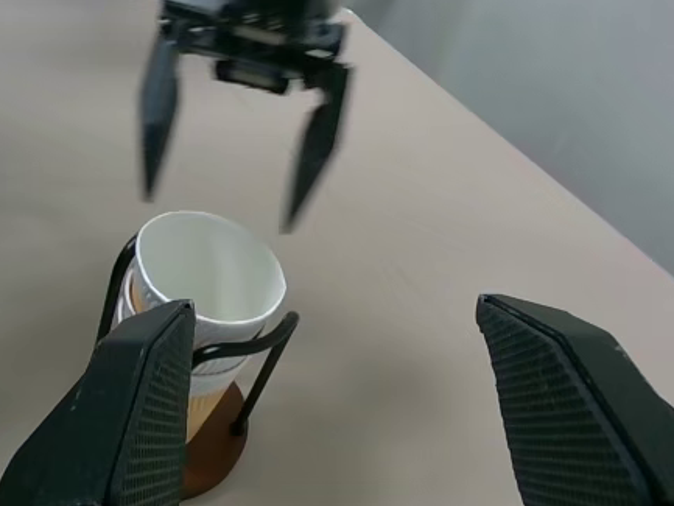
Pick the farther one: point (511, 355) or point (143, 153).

point (143, 153)

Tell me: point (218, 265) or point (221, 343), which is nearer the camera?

point (221, 343)

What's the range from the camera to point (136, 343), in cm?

7.7 centimetres

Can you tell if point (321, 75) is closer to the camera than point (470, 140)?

yes

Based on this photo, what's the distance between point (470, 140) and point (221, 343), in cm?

64.1 centimetres

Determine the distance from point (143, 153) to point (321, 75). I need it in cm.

8.8 centimetres

